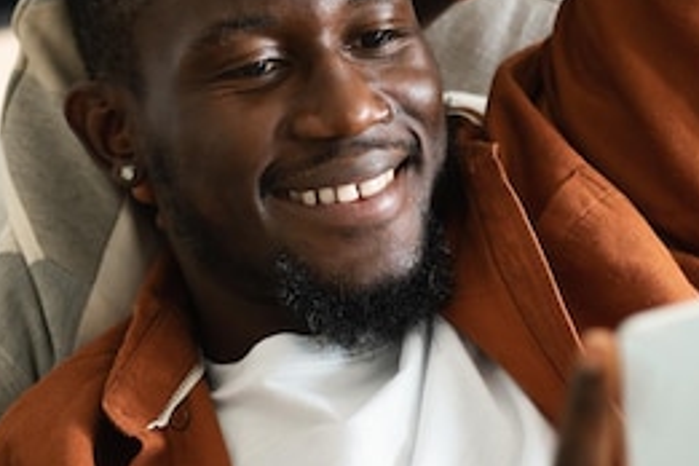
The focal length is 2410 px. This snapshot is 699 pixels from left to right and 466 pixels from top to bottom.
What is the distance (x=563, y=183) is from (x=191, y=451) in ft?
0.91

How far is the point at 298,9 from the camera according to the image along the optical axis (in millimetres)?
1441

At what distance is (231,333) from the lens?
1.53 meters

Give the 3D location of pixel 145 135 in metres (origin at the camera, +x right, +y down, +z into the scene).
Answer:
(-0.13, -0.06, 1.52)

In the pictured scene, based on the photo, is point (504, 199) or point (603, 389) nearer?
point (603, 389)

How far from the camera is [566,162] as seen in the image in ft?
4.84

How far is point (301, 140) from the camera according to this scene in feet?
4.68

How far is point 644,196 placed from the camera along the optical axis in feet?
4.87

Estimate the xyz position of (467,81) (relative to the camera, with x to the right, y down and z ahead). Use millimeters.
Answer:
(84, -109, 1728)

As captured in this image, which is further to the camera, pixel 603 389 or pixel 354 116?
pixel 354 116

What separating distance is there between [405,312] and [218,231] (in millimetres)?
130

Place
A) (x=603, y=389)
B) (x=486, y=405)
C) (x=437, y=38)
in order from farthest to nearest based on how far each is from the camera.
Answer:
(x=437, y=38)
(x=486, y=405)
(x=603, y=389)

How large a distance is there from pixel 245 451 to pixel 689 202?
310 millimetres

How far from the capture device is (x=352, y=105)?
1.41 m

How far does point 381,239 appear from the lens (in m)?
1.42

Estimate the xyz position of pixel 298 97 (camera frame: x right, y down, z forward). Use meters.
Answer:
(-0.03, -0.08, 1.43)

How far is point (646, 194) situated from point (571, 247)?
0.25ft

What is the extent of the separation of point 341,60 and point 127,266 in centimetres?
24

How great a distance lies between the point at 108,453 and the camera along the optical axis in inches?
57.7

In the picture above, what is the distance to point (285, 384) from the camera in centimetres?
146

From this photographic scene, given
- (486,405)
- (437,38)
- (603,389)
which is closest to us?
(603,389)

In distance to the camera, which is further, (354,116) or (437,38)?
(437,38)

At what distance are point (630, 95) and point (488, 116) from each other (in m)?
0.11
